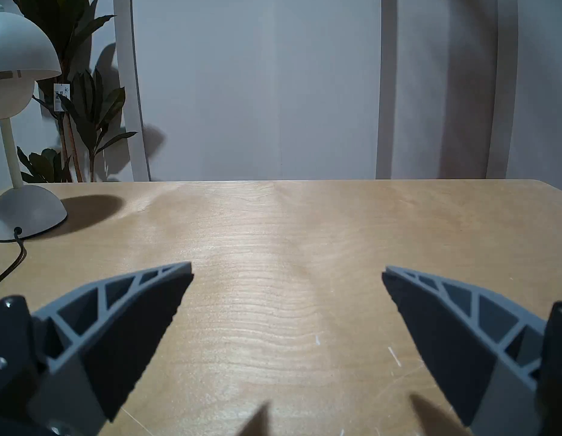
- the spot at pixel (387, 66) vs the spot at pixel (282, 435) farther: the spot at pixel (387, 66)
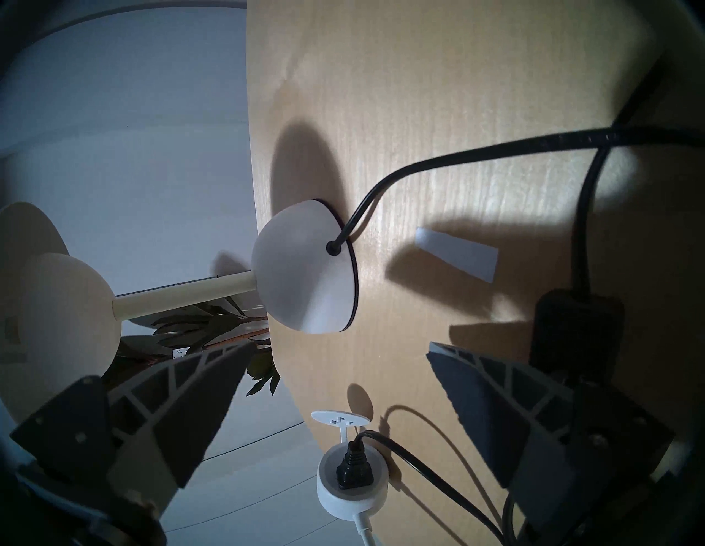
- the spot at pixel (483, 95) vs the spot at pixel (194, 135) farther: the spot at pixel (194, 135)
